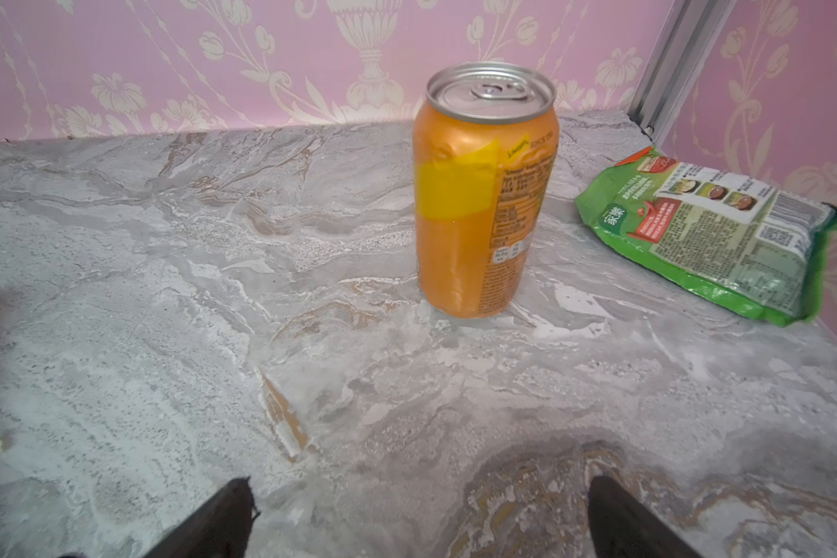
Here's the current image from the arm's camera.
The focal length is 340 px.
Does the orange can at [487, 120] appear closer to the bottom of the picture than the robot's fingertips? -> No.
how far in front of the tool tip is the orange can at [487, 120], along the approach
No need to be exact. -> 3 in.
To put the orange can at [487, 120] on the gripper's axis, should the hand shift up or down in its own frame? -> Up.
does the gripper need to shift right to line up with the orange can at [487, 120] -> Yes.
